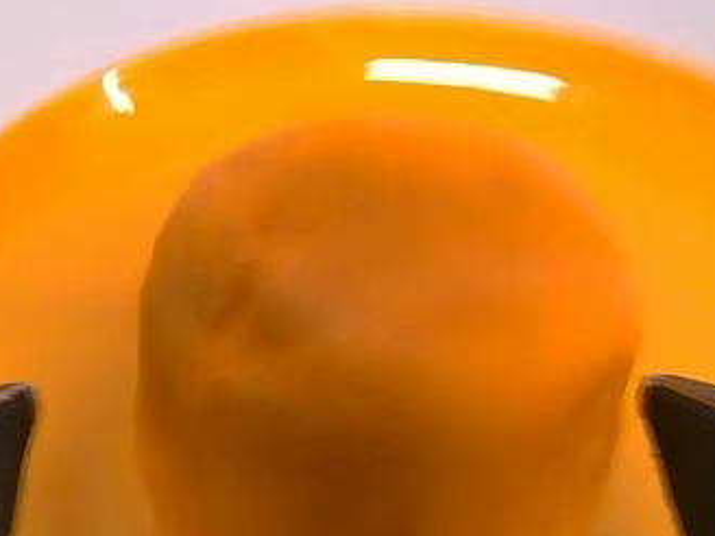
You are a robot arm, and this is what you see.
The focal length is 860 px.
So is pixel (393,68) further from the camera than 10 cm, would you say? yes
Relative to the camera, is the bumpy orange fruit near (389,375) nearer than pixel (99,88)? yes
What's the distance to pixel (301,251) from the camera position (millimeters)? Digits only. 98
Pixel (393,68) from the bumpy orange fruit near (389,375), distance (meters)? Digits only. 0.129
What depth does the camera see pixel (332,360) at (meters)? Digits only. 0.089
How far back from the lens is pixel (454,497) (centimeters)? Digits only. 9.0
